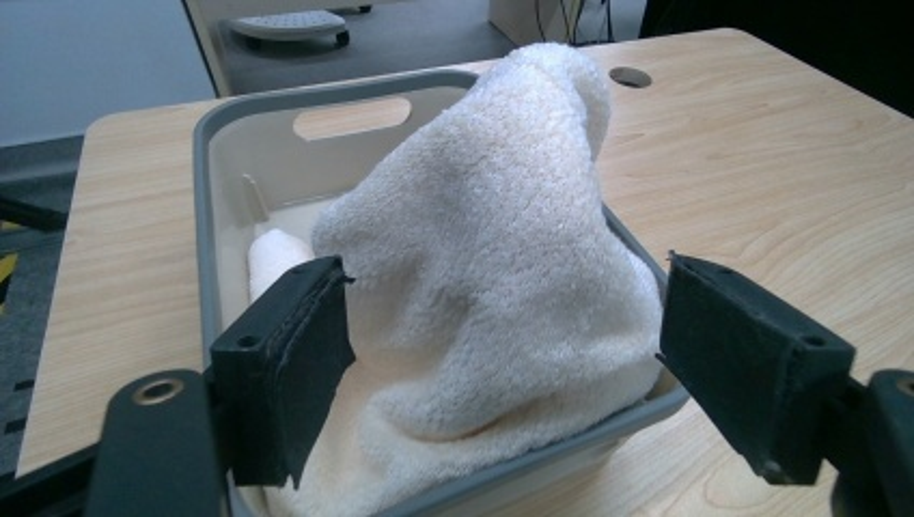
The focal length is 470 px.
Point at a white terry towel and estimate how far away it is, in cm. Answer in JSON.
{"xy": [503, 300], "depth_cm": 13.1}
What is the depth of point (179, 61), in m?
1.26
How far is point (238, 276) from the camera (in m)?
0.25
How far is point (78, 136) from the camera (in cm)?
127.4
